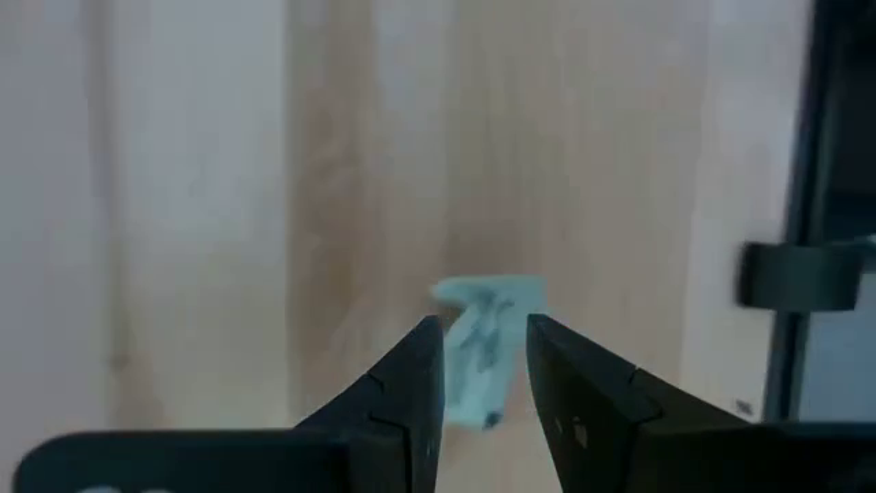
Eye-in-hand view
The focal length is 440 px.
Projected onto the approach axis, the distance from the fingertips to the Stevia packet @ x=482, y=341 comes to 0.020 meters.
